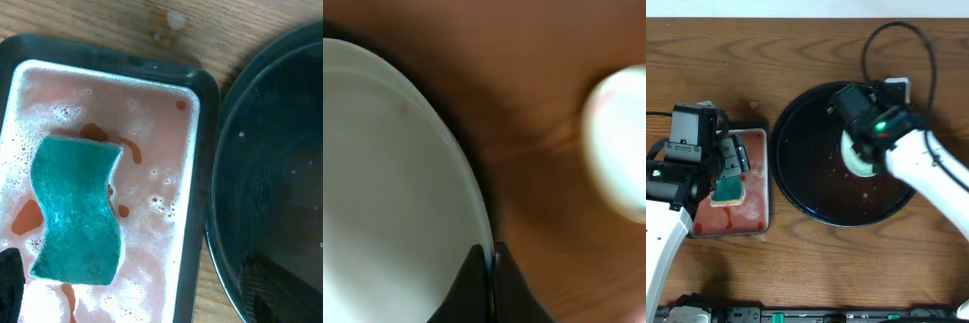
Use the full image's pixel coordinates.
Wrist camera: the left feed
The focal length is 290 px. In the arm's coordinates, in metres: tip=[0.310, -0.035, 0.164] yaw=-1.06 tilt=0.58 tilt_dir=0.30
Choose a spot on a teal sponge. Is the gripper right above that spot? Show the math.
Teal sponge: at (75, 211)
Spot straight below the gripper: (106, 221)
Gap right in the image ≈ -0.024 m
Gap up in the image ≈ 0.008 m
Image right, in the arm's axes = (cos(yaw), sin(yaw)) = (cos(-1.06), sin(-1.06)) = (0.489, -0.872)
Image up, in the arm's axes = (-sin(yaw), cos(yaw)) = (0.872, 0.489)
Move = gap right * image right + gap up * image up = -0.024 * (0.489, -0.872) + 0.008 * (0.872, 0.489) = (-0.005, 0.025) m
Target = tip + move = (0.310, -0.035) + (-0.005, 0.025) = (0.305, -0.010) m
Length of the move = sqrt((-0.005)^2 + 0.025^2) = 0.025 m
Lined up (within 0.02 m)? 0.025 >= 0.02, so no
